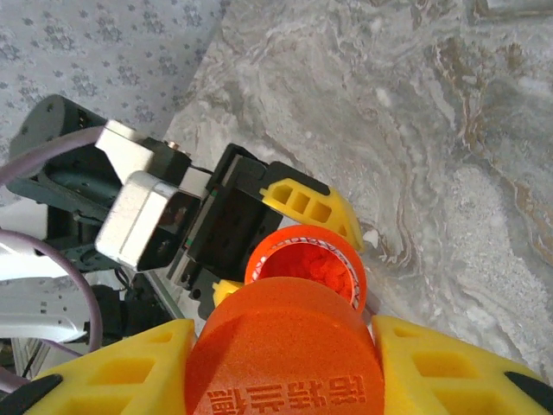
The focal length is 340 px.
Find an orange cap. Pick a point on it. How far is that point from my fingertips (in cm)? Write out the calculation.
Where the fingertips would meet: pixel (281, 335), depth ≈ 9.3 cm
Orange cap: pixel (285, 347), depth ≈ 7.8 cm
Forward = object depth − fingertip depth = 7.8 − 9.3 = -1.5 cm
Right of the fingertips ≈ 0.1 cm
Down from the fingertips ≈ -0.3 cm
Distance = √(forward² + right² + down²) = √((-1.5)² + 0.1² + (-0.3)²) = 1.5 cm
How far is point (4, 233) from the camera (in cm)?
25.1
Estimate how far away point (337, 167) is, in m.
0.45
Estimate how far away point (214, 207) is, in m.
0.21
